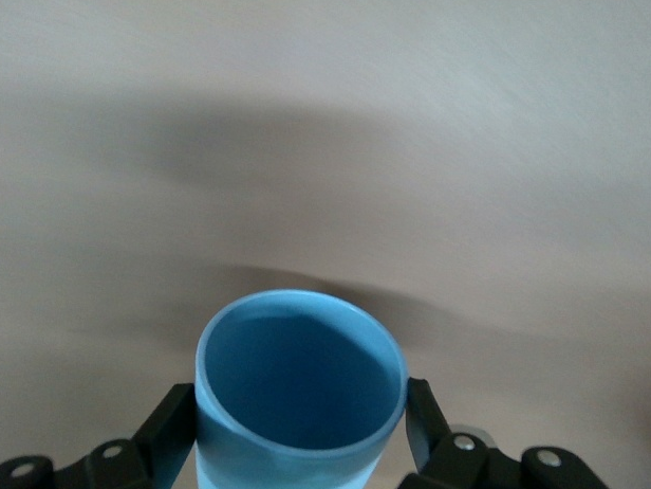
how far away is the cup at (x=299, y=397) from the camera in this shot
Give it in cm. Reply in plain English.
The cup at (x=299, y=397) has a depth from the camera of 19 centimetres.
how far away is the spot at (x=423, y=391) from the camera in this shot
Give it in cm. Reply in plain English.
The spot at (x=423, y=391) has a depth from the camera of 14 centimetres.
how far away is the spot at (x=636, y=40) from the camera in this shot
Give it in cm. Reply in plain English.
The spot at (x=636, y=40) has a depth from the camera of 17 centimetres.
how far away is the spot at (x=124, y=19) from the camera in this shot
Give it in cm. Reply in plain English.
The spot at (x=124, y=19) has a depth from the camera of 18 centimetres.
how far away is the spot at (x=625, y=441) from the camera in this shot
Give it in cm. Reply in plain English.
The spot at (x=625, y=441) has a depth from the camera of 23 centimetres.
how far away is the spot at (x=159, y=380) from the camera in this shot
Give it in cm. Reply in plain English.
The spot at (x=159, y=380) has a depth from the camera of 24 centimetres.
